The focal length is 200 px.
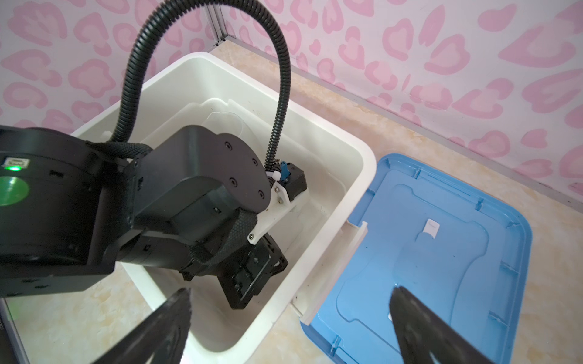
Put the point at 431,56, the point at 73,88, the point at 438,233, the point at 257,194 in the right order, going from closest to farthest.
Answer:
the point at 257,194
the point at 438,233
the point at 431,56
the point at 73,88

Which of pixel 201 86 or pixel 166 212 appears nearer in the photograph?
pixel 166 212

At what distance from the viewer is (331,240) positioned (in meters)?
0.178

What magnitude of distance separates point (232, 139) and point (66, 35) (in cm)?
60.2

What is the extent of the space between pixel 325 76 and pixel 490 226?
1.490 ft

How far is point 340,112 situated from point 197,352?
1.496 ft

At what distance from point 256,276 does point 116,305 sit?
0.293 metres

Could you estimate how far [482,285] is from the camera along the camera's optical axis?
11.66 inches

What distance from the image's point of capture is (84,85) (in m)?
0.504

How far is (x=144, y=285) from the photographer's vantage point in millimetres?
173

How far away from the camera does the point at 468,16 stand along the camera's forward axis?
300 mm

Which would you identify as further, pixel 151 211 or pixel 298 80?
pixel 298 80

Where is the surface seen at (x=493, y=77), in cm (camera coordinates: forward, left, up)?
(32.6, -32.6, 15.7)

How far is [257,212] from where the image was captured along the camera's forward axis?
132 millimetres

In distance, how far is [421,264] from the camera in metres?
0.315

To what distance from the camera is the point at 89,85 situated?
513 mm

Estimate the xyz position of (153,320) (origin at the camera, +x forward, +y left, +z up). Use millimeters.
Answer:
(72, 49, -46)
